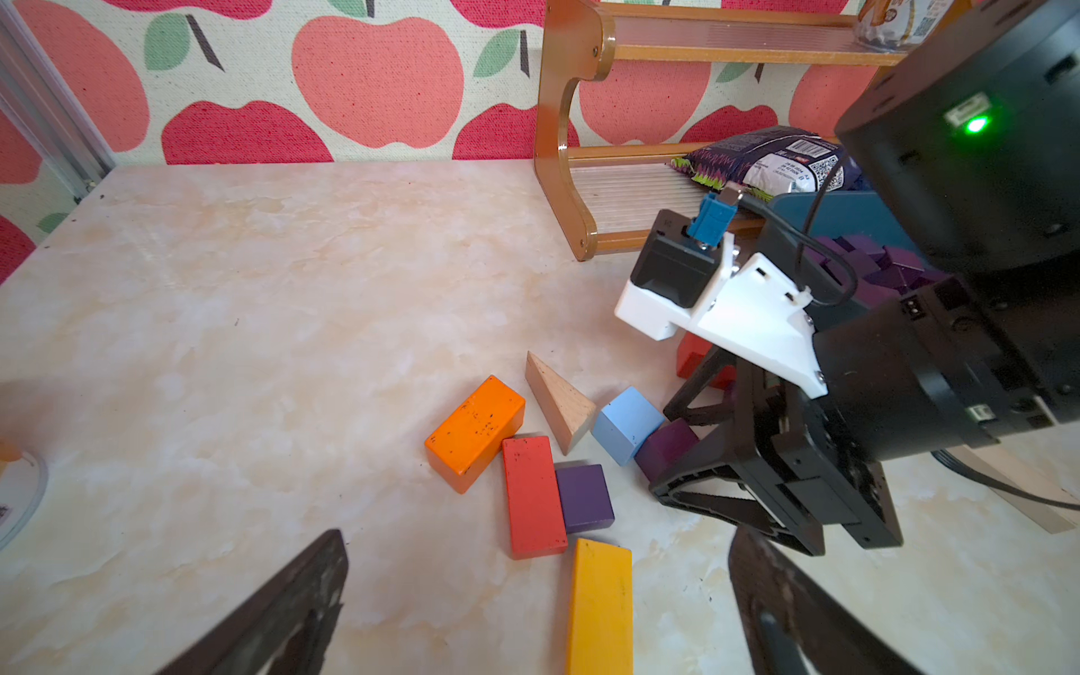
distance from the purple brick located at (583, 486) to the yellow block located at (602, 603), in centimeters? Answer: 5.4
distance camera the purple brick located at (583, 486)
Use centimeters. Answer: 22.0
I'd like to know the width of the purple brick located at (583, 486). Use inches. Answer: 1.1
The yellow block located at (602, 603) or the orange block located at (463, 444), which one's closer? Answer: yellow block
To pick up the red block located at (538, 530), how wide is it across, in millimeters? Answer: 29
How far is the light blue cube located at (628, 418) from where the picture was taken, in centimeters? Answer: 23.5
